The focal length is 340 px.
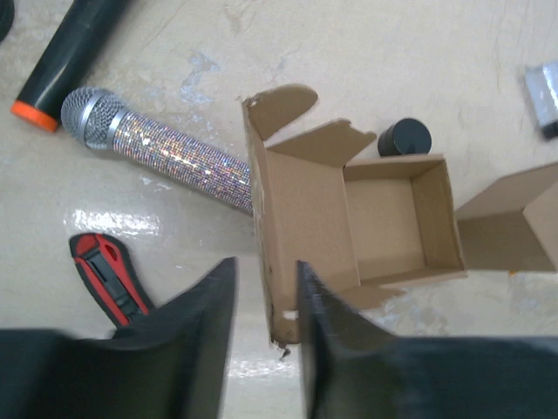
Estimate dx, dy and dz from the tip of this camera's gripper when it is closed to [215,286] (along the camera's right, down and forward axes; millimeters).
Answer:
(-12, -3, -49)

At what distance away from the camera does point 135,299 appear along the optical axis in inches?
10.95

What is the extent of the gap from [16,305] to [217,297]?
0.270 metres

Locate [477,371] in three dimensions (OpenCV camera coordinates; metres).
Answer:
(0.019, 0.015, 0.033)

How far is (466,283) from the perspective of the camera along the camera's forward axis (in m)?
0.368

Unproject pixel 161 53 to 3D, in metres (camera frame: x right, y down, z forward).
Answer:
(-0.122, -0.157, 0.334)

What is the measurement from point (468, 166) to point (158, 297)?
1.190ft

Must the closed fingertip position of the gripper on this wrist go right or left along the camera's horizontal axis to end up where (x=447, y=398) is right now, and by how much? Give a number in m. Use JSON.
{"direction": "right", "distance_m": 0.023}

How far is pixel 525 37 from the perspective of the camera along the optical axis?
44.7cm

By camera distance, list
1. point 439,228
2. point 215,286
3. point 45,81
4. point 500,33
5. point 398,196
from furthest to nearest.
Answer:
point 500,33 > point 398,196 > point 439,228 > point 45,81 > point 215,286

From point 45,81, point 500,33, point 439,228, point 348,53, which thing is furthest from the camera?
point 500,33

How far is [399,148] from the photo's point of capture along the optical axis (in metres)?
0.338

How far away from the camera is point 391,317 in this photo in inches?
13.48

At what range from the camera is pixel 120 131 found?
275 mm

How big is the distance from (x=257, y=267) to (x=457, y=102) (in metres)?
0.308

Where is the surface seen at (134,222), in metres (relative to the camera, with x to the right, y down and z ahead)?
(-0.134, 0.009, 0.303)

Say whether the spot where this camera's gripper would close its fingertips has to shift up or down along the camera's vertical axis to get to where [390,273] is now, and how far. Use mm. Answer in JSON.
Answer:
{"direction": "down", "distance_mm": 37}

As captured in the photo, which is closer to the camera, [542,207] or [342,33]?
[542,207]

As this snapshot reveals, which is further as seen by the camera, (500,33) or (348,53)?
(500,33)

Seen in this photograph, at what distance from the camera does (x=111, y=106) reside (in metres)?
0.272

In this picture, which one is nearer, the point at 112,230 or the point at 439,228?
the point at 112,230

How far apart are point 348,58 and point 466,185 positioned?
0.649 feet

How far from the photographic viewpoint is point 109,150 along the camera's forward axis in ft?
1.010

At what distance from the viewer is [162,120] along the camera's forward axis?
323 mm

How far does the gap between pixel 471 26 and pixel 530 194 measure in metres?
0.261

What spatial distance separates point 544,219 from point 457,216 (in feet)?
0.278

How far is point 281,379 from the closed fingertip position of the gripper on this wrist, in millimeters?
100
